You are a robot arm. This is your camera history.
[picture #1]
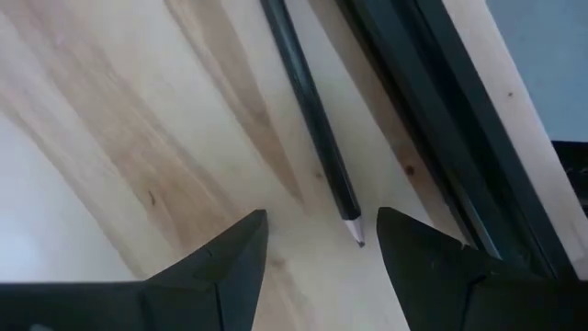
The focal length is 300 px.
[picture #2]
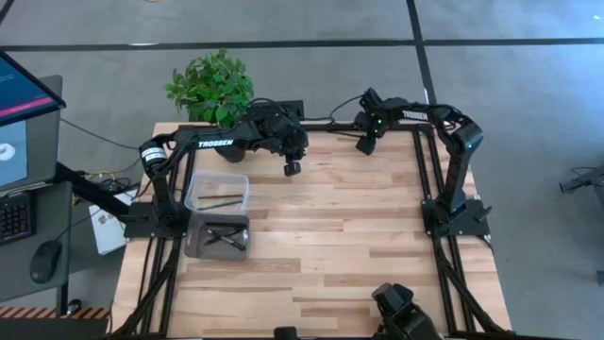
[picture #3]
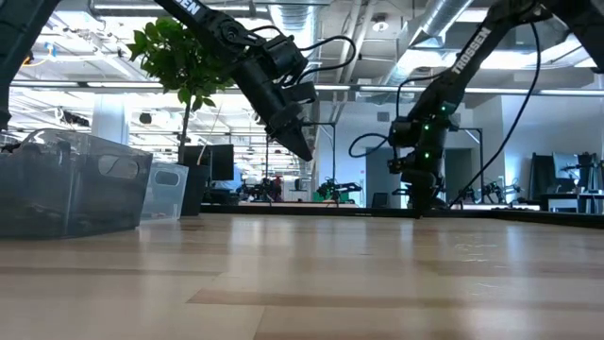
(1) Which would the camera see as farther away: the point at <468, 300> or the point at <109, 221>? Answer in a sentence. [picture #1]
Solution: Out of the point at <468, 300> and the point at <109, 221>, the one further from the camera is the point at <109, 221>.
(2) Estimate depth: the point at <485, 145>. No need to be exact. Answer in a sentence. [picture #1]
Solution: The camera is separated from the point at <485, 145> by 4 inches.
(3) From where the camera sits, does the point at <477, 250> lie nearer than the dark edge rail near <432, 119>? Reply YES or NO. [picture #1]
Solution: YES
